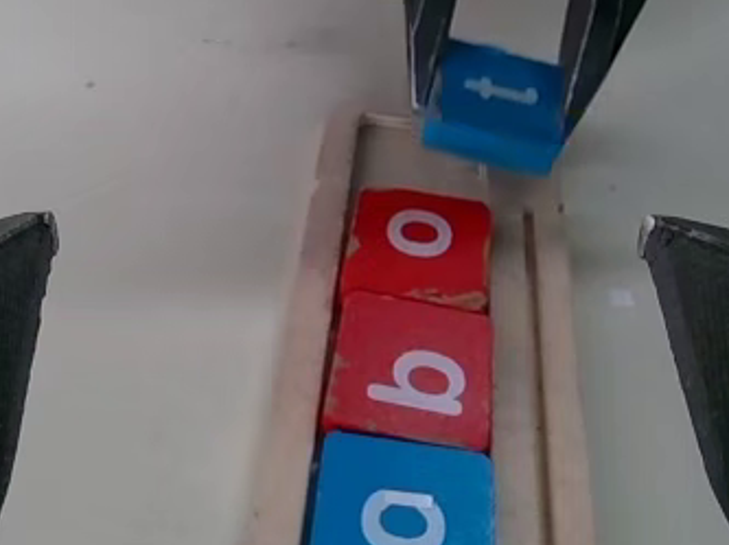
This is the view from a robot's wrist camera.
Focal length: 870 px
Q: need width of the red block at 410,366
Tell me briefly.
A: Around 30 millimetres, I'd say.
